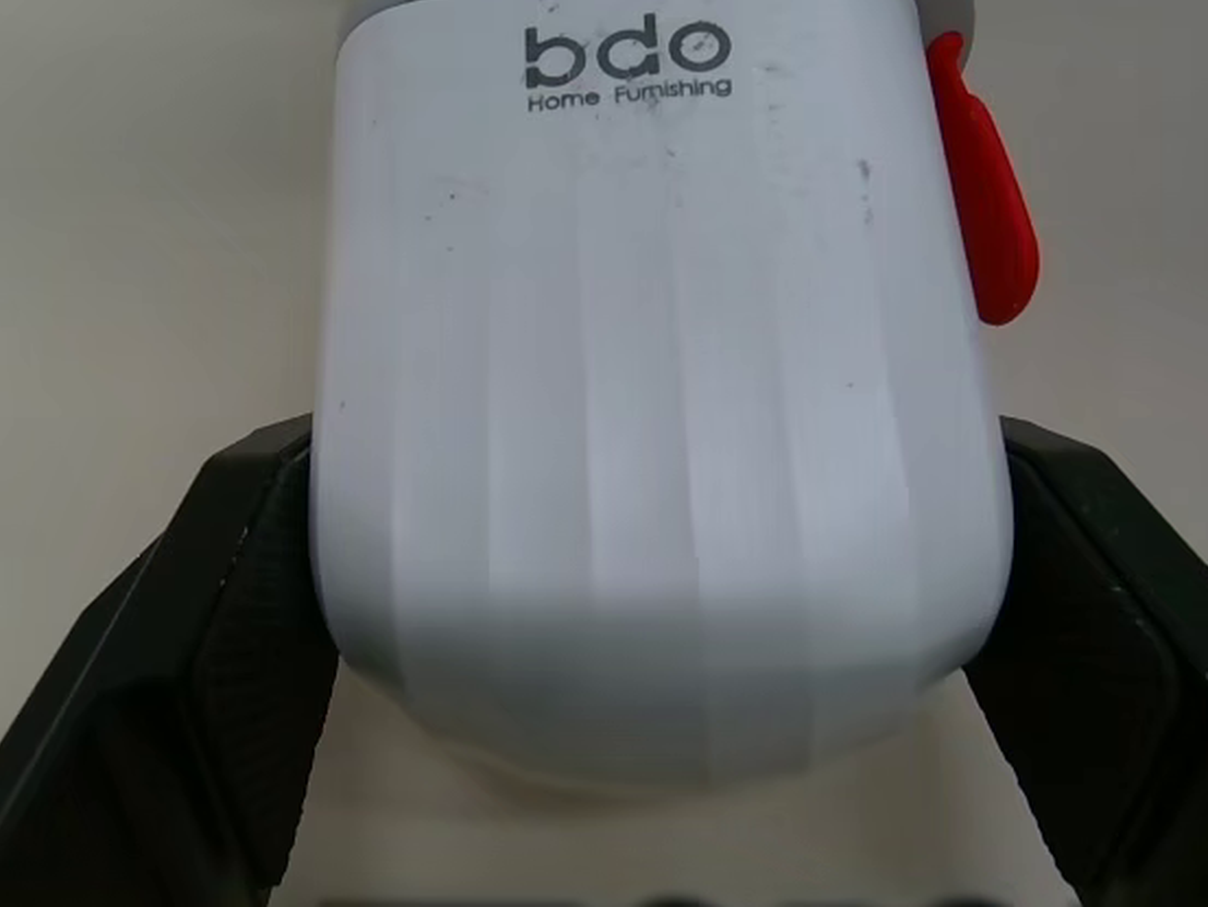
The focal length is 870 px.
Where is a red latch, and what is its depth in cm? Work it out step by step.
Pixel: (992, 217)
Opposite edges: (956, 34), (1016, 316)
Apparent span = sqrt((1016 - 956)^2 + (316 - 34)^2) = 288 px
Actual span: about 3.2 cm
Distance = focal length * actual span / apparent span = 870 * 3.2 / 288 = 9.7 cm
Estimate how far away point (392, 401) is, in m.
0.072
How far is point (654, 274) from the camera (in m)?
0.073
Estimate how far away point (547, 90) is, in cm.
8.1
